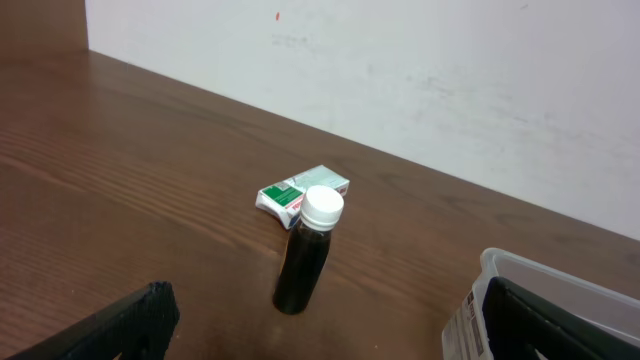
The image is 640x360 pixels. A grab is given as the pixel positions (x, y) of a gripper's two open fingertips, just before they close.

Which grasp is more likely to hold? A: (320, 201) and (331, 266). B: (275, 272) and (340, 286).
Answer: A

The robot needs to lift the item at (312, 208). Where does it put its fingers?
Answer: [[281, 219], [345, 241]]

